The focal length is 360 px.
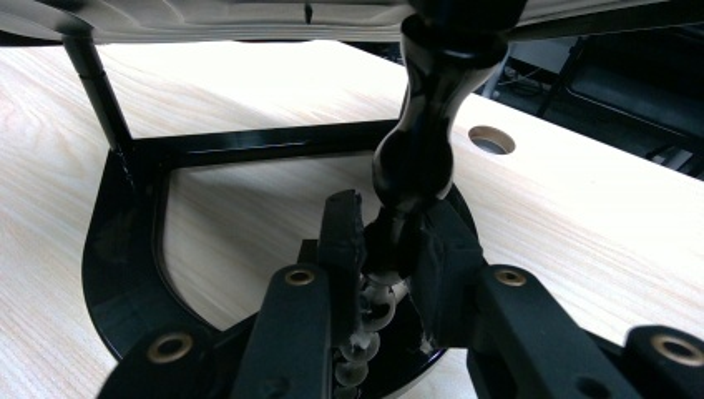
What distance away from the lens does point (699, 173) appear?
104.4 cm

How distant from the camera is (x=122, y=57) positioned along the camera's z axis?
0.407 meters

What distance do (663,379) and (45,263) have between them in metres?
0.293

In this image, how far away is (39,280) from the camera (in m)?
0.217

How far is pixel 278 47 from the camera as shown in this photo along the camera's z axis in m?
0.470

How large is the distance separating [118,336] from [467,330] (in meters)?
0.190

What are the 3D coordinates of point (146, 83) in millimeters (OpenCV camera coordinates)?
(-214, -120, 375)

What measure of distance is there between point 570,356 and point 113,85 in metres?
0.440

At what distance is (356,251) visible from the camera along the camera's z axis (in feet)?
0.259

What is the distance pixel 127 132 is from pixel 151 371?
0.883ft

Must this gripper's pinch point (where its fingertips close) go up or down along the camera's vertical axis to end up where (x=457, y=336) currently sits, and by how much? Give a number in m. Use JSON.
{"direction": "down", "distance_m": 0.024}

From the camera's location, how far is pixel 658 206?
33.7 centimetres

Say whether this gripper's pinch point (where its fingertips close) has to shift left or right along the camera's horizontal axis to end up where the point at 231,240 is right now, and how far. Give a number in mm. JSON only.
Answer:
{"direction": "left", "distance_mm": 93}

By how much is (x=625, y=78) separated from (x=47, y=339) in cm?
125.9

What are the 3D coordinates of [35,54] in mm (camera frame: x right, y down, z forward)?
(-343, -158, 390)

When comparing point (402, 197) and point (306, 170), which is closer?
point (402, 197)

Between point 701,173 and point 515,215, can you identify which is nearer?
point 515,215

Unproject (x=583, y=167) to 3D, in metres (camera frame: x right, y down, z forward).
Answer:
(0.238, -0.033, 0.367)

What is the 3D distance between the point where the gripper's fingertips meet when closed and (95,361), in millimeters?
182

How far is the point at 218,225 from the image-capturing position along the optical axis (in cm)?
26.1

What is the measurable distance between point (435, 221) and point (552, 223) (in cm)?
26.5

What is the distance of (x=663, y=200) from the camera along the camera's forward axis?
0.346 meters

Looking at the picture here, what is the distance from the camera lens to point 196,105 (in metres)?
0.360

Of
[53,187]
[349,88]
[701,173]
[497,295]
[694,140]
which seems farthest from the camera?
[701,173]

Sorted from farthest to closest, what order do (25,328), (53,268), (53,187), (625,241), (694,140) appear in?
(694,140)
(625,241)
(53,187)
(53,268)
(25,328)

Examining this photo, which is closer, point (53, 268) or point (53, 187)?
point (53, 268)

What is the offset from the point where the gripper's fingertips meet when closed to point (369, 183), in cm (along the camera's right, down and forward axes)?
(0.7, -2.0, 19.8)
